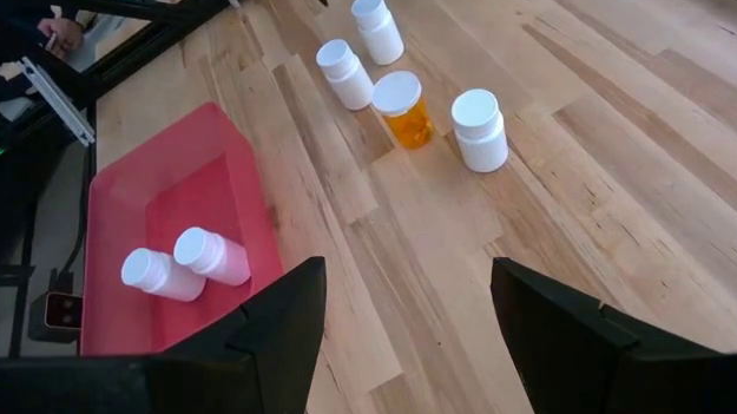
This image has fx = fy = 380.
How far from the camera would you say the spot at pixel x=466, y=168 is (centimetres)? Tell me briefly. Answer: The camera sees the spot at pixel x=466, y=168 at a depth of 35.3 cm.
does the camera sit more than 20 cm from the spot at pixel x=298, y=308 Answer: No.
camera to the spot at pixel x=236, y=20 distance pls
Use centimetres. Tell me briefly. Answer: The range from the camera to the spot at pixel x=236, y=20 is 62.1 cm.
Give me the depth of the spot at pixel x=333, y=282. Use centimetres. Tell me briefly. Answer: In camera coordinates, the spot at pixel x=333, y=282 has a depth of 35.7 cm.
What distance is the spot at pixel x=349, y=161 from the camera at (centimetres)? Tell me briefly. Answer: The camera is separated from the spot at pixel x=349, y=161 by 41.0 cm.
